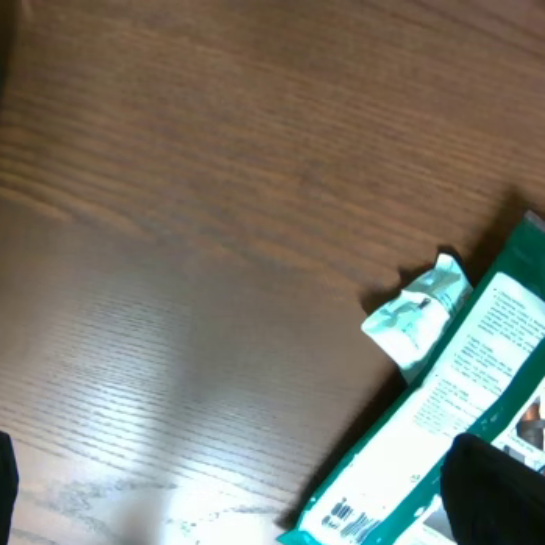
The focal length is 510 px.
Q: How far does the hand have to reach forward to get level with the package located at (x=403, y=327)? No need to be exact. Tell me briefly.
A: Roughly 0.24 m.
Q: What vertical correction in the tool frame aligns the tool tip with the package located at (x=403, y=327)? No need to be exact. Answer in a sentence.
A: It's 0.11 m down in the gripper's frame.
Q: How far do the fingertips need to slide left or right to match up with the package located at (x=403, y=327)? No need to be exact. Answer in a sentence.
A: It comes to 0.13 m right.
